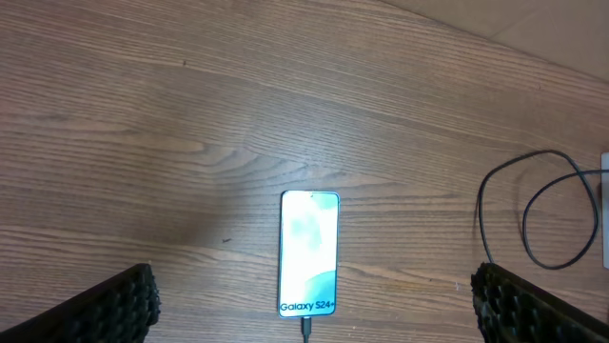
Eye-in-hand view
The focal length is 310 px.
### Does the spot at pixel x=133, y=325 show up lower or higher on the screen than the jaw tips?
Lower.

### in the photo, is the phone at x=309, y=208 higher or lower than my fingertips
Higher.

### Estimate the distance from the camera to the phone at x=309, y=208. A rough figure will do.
39 cm.

